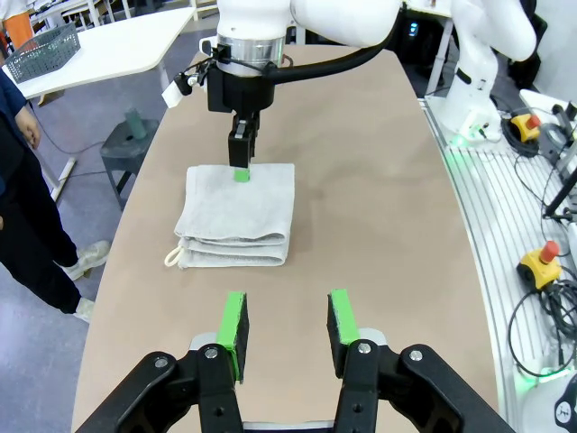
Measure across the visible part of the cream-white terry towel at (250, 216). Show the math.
Actual size: about 18.1 cm
Edges: (181, 216), (291, 216)
Apparent size = 291 - 181 = 110 px
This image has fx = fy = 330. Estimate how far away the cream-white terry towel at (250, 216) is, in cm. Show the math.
Distance = focal length * actual size / apparent size = 330 * 18.1 / 110 = 54.3 cm
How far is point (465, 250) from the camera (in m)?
0.480
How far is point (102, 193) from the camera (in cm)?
171.8
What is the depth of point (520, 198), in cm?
72.1
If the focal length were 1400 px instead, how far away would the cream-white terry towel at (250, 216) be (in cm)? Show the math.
Distance = focal length * actual size / apparent size = 1400 * 18.1 / 110 = 230.4 cm
